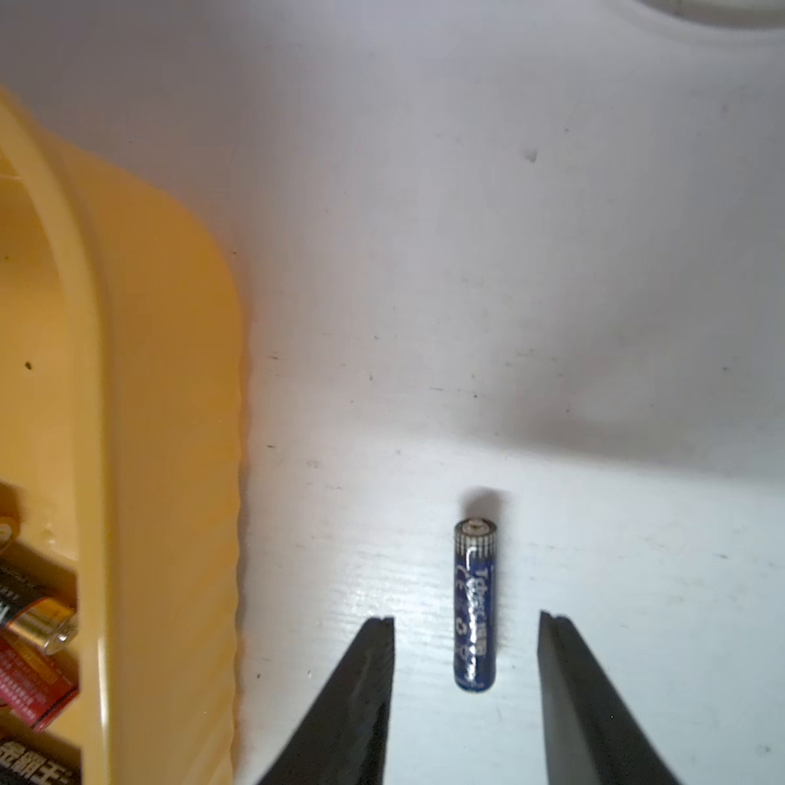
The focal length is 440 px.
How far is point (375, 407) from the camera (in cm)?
13.7
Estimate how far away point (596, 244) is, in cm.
12.5
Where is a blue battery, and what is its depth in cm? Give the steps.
Pixel: (473, 606)
Edges: (474, 691), (476, 517)
Size in the image = √((476 − 474)² + (691 − 517)²) = 174 px
Physical size ≈ 5.0 cm
Distance = focal length × physical size ÷ size in the image = 440 × 5.0 ÷ 174 = 12.6 cm
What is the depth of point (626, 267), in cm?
12.5
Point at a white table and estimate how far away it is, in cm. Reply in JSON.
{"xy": [716, 340], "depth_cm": 12.6}
